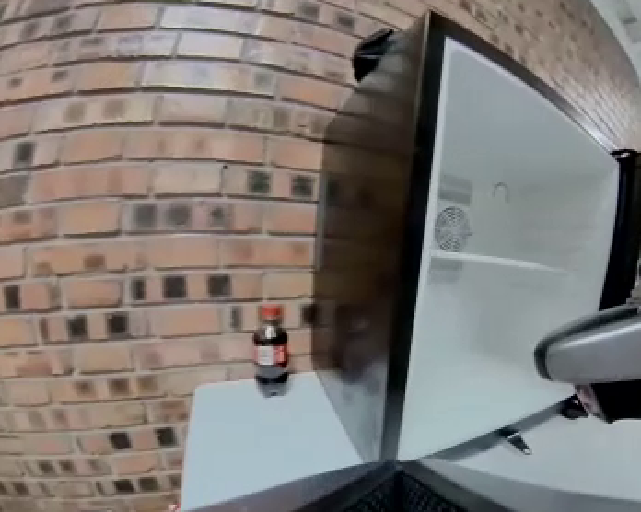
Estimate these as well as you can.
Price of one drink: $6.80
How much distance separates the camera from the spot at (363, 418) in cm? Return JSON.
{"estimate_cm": 27.6}
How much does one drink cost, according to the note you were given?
$6.80
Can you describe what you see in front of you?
An open, empty dark-sided fridge with a white interior stands by a brick wall, next to a bottle of dark drink with a red cap on a white surface.
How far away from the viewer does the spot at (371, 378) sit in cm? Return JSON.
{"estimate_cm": 25.8}
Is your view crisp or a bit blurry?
A bit blurry
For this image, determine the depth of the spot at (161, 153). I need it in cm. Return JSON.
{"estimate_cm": 45.5}
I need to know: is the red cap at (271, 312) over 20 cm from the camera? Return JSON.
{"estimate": true}
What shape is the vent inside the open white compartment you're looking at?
Round
